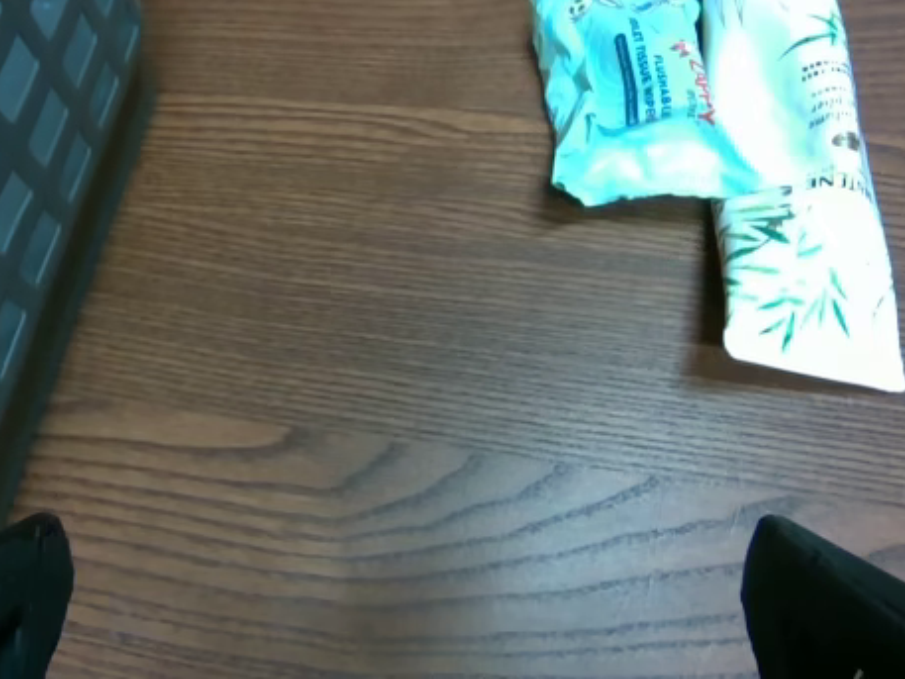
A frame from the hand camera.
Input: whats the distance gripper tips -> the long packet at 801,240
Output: Looks like 204 millimeters.
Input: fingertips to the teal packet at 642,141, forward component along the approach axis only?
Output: 187 millimeters more.
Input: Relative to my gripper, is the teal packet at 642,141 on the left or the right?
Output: Looks like right.
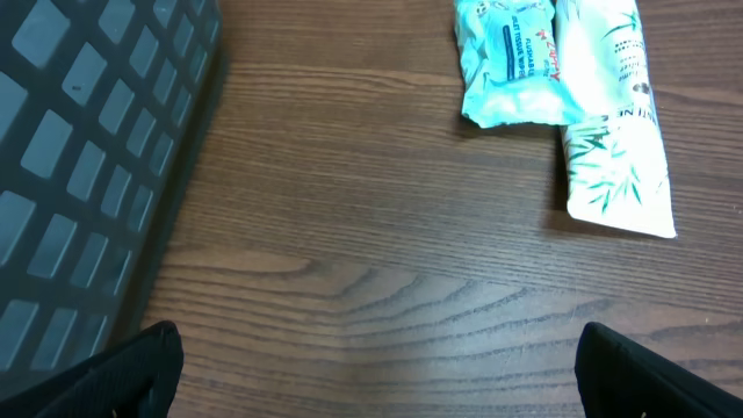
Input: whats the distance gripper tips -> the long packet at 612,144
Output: Looks like 208 millimeters.
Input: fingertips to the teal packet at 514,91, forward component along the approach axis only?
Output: 184 millimeters more.
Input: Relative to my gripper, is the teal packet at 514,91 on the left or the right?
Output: Looks like right.
